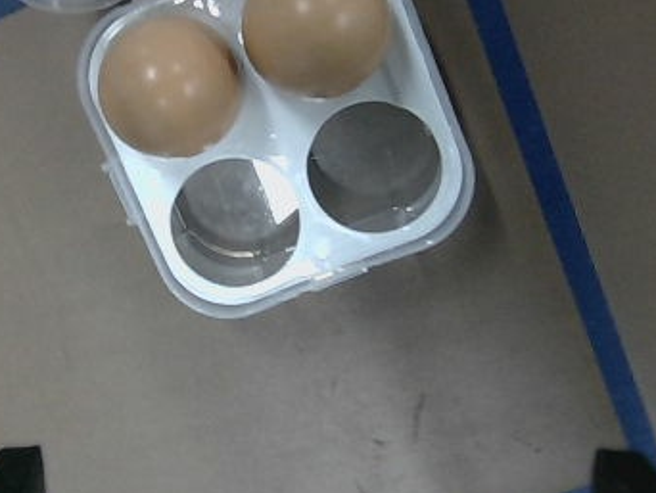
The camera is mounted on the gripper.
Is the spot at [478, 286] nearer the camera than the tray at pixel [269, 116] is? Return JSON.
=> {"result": false}
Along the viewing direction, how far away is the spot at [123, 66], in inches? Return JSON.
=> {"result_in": 9.4}
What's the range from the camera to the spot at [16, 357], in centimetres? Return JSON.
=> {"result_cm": 32.0}
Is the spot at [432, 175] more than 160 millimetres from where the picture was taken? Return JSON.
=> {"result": true}
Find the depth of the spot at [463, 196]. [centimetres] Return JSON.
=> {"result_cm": 27.1}
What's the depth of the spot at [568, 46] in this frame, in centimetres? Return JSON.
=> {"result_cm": 29.2}
